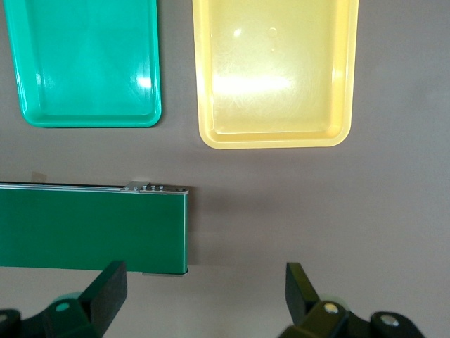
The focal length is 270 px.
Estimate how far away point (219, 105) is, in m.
0.493
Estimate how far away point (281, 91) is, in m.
0.486
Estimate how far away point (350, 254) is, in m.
0.548
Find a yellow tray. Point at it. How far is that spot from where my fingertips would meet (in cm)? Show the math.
Where the fingertips would meet: at (208, 269), depth ≈ 16.4 cm
Yellow tray: at (275, 59), depth ≈ 47.5 cm
Ahead = object depth - fingertip depth = 47.5 - 16.4 = 31.1 cm
Right of the fingertips ≈ 9.7 cm
Down from the fingertips ≈ -25.3 cm
Total distance = √(ahead² + right² + down²) = √(31.1² + 9.7² + (-25.3)²) = 41.2 cm
